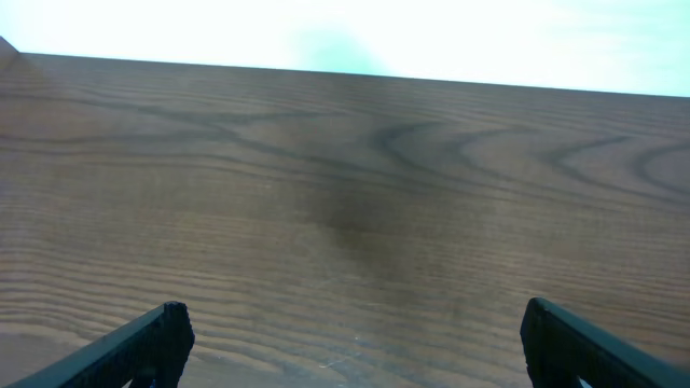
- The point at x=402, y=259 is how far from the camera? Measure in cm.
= 36
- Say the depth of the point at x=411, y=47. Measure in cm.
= 41
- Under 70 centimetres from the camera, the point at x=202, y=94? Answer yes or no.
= Yes
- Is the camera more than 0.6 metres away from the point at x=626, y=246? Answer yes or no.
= No
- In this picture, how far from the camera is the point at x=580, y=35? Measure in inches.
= 14
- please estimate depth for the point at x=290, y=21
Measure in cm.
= 40
